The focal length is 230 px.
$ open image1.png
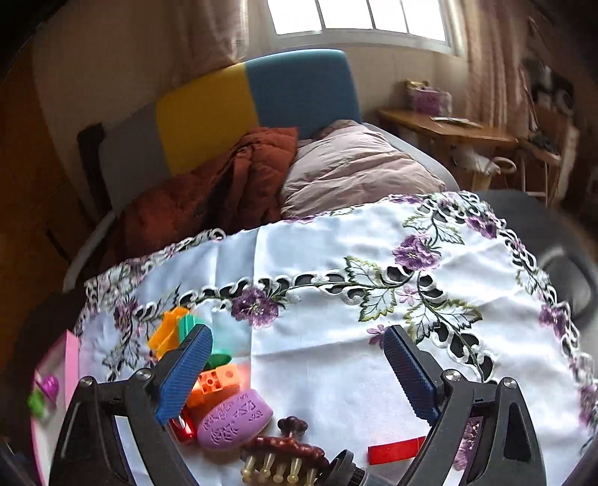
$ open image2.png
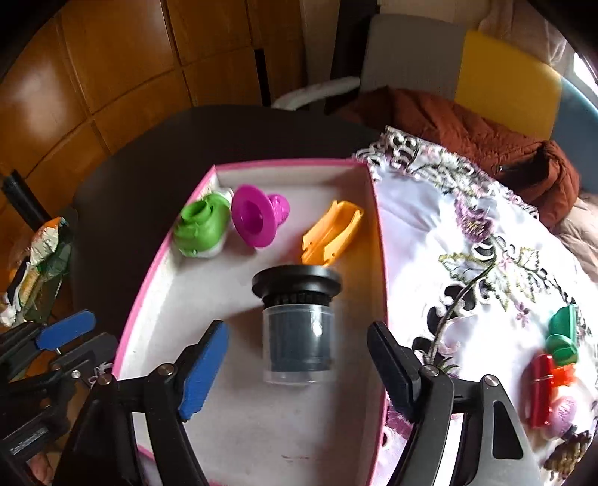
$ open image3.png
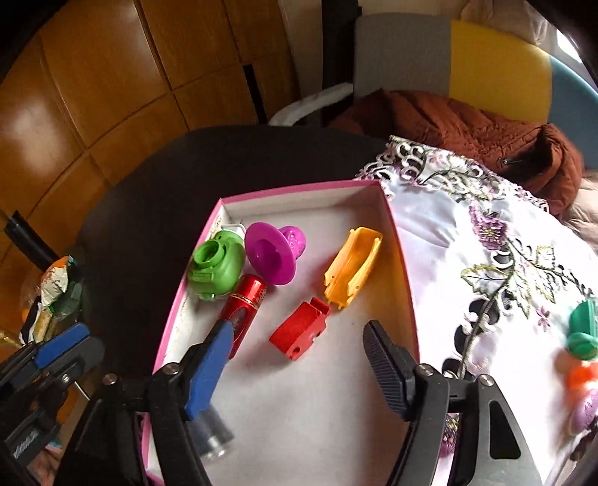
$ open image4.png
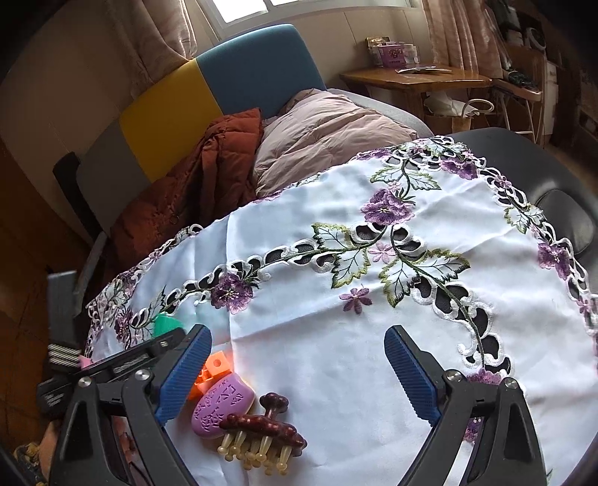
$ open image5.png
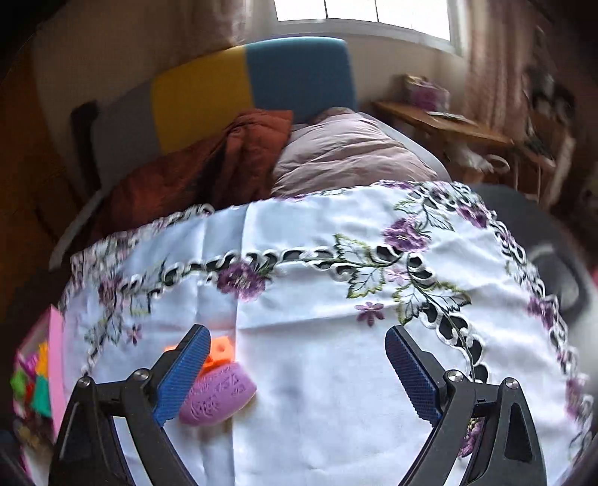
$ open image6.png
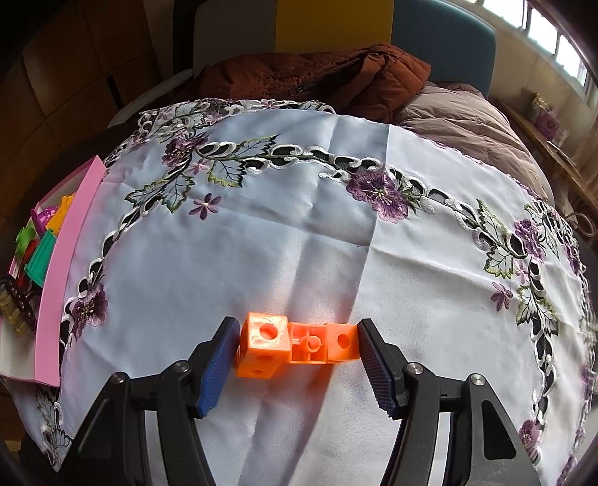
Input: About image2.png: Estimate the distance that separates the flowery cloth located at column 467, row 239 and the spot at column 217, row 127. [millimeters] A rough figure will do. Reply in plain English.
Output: Taking depth into account, the flowery cloth located at column 467, row 239 and the spot at column 217, row 127 are 505 mm apart.
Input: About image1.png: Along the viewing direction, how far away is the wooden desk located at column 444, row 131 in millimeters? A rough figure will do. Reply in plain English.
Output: The estimated depth of the wooden desk located at column 444, row 131 from the camera is 569 mm.
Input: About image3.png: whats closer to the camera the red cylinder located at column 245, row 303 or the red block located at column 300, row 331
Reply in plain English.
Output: The nearer to the camera, of the red cylinder located at column 245, row 303 and the red block located at column 300, row 331, is the red block.
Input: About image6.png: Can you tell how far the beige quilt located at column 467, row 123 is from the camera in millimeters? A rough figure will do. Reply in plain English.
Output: The camera is separated from the beige quilt located at column 467, row 123 by 290 mm.
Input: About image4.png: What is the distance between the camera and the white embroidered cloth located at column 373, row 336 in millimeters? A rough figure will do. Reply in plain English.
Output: The white embroidered cloth located at column 373, row 336 sits 180 mm from the camera.
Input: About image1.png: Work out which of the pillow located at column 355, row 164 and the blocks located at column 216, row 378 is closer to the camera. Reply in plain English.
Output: Between the pillow located at column 355, row 164 and the blocks located at column 216, row 378, the one that comes first in depth is the blocks.
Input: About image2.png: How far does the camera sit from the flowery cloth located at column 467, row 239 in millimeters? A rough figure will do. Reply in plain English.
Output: Relative to the camera, the flowery cloth located at column 467, row 239 sits at a depth of 200 mm.
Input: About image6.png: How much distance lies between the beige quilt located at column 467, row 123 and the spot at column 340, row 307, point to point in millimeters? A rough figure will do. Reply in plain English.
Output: Measured point to point, the beige quilt located at column 467, row 123 and the spot at column 340, row 307 are 447 mm apart.
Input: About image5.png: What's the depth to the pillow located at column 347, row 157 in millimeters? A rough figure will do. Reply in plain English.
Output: The distance between the lens and the pillow located at column 347, row 157 is 442 mm.
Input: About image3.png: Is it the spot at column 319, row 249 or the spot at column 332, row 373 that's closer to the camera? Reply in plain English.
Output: Between the spot at column 319, row 249 and the spot at column 332, row 373, the one that comes first in depth is the spot at column 332, row 373.
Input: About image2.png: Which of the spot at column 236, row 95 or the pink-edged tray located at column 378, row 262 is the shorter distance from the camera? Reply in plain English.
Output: Measured from the camera, the closer of the spot at column 236, row 95 and the pink-edged tray located at column 378, row 262 is the pink-edged tray located at column 378, row 262.
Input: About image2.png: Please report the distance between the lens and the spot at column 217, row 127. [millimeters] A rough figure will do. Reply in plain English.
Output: Relative to the camera, the spot at column 217, row 127 sits at a depth of 422 mm.
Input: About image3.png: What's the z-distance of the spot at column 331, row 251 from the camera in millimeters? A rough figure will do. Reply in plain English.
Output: Looking through the camera, the spot at column 331, row 251 is about 212 mm away.
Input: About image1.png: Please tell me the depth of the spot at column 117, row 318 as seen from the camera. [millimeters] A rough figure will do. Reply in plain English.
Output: The estimated depth of the spot at column 117, row 318 from the camera is 283 mm.
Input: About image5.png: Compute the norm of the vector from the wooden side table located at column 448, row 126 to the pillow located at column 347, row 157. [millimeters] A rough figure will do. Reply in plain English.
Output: The pillow located at column 347, row 157 lies at a distance from the wooden side table located at column 448, row 126 of about 505 mm.
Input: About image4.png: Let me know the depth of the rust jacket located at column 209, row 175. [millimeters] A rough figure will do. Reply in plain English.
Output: Along the camera's viewing axis, the rust jacket located at column 209, row 175 is 491 mm out.
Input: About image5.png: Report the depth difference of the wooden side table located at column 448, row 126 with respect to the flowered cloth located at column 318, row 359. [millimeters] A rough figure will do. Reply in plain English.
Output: Relative to the camera, the wooden side table located at column 448, row 126 is deeper than the flowered cloth located at column 318, row 359 by 380 mm.
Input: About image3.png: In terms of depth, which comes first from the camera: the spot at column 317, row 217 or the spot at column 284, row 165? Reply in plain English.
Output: Of the spot at column 317, row 217 and the spot at column 284, row 165, the camera is closer to the spot at column 317, row 217.
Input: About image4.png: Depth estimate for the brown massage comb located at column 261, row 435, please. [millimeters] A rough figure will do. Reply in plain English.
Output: Measured from the camera, the brown massage comb located at column 261, row 435 is 115 mm away.
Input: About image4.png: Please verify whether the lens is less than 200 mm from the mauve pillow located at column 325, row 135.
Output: No.
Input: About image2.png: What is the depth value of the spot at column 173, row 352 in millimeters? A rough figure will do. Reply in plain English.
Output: The estimated depth of the spot at column 173, row 352 from the camera is 156 mm.
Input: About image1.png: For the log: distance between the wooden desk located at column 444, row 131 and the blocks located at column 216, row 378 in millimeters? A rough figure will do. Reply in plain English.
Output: The segment joining the wooden desk located at column 444, row 131 and the blocks located at column 216, row 378 has a length of 885 mm.
